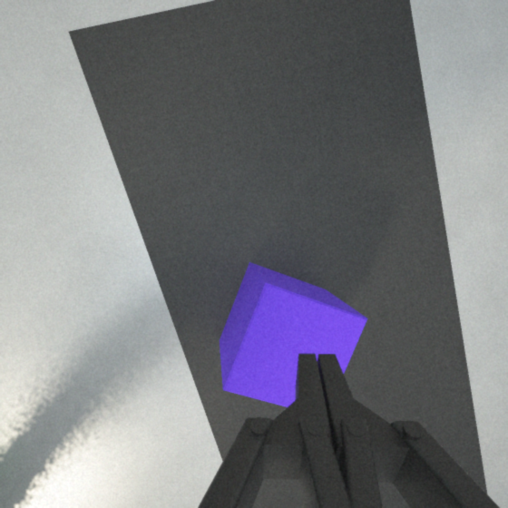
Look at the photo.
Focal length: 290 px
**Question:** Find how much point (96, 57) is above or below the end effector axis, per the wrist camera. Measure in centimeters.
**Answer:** 10.8cm up.

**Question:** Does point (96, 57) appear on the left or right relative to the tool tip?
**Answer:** Left.

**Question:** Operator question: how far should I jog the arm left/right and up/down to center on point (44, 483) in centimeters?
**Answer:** 17.1cm to the left, then 15.0cm down.

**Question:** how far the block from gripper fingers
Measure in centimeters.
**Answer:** Roughly 4.1cm.

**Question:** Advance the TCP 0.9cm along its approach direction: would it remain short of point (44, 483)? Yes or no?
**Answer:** Yes.

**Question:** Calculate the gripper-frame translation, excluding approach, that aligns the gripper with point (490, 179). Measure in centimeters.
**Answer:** 15.4cm to the right, then 3.3cm up.

